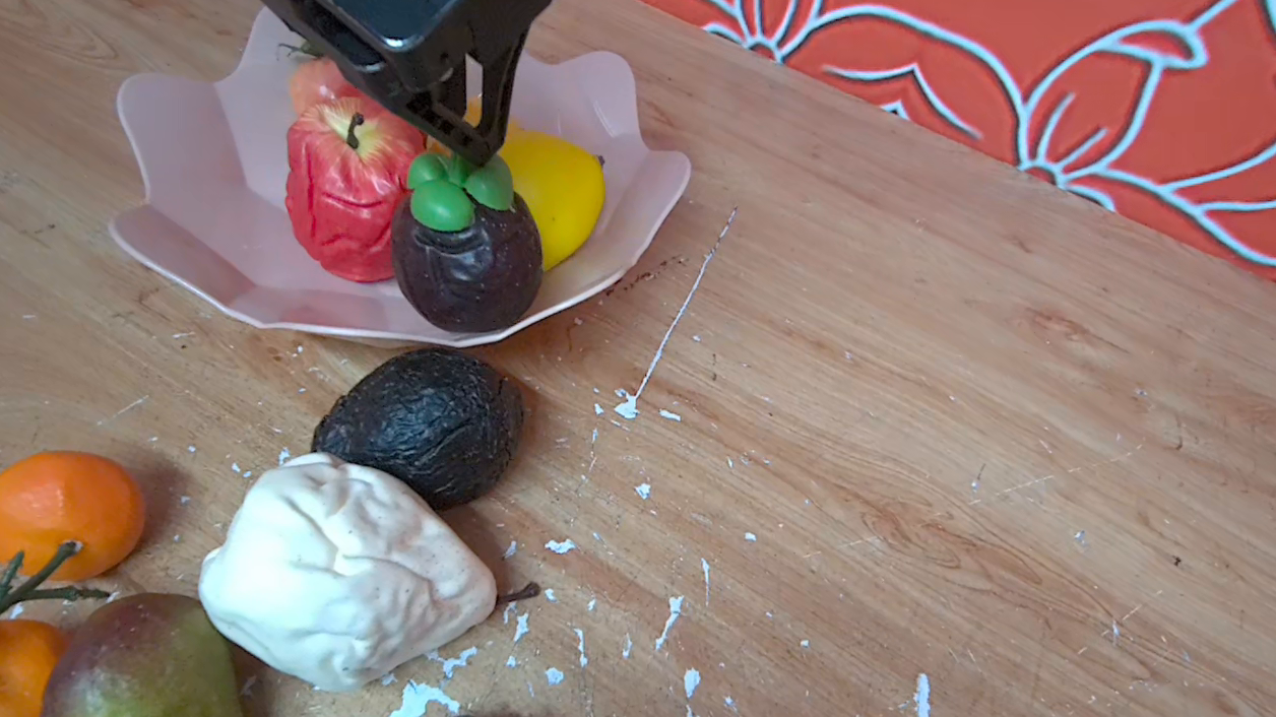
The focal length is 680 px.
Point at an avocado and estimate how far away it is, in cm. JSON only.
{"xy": [429, 428], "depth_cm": 24.8}
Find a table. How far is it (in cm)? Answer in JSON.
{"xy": [1072, 474], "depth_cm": 35.0}
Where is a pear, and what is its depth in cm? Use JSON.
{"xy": [144, 697], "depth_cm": 19.1}
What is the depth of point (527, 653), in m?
0.26
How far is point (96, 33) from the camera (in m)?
0.45
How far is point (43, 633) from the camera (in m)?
0.22
